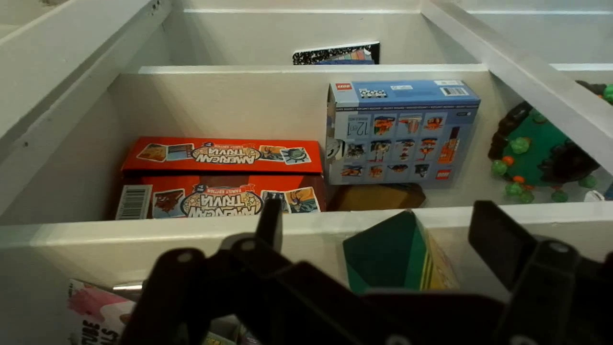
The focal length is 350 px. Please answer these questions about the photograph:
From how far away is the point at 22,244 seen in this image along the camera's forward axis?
23.5cm

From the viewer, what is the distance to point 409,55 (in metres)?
0.756

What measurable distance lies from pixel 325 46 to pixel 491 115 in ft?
1.180

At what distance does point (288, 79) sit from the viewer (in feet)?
1.551

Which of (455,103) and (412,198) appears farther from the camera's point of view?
(412,198)

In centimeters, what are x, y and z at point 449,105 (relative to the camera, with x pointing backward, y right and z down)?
(-44.7, 17.8, -8.7)

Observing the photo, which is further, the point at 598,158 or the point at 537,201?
the point at 537,201

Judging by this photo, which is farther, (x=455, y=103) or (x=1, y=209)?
(x=455, y=103)

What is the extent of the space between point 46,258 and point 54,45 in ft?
0.672

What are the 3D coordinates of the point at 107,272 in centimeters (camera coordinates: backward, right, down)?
(-25.9, -14.8, 7.3)

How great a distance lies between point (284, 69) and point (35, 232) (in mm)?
331

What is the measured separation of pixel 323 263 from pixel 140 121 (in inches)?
14.34

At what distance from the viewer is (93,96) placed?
0.382 meters

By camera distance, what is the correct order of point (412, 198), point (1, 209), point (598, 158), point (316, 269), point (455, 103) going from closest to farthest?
point (316, 269), point (1, 209), point (598, 158), point (455, 103), point (412, 198)

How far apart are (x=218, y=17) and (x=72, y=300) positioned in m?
0.574

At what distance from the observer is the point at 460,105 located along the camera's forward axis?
1.473 ft

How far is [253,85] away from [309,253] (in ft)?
0.946

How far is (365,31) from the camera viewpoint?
0.718 metres

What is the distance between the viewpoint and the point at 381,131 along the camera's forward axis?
461 millimetres

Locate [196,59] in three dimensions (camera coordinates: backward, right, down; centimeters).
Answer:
(-72.8, -23.4, -23.7)

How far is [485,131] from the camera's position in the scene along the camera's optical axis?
549 millimetres

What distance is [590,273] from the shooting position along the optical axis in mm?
111

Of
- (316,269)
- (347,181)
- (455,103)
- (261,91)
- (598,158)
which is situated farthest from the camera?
(347,181)
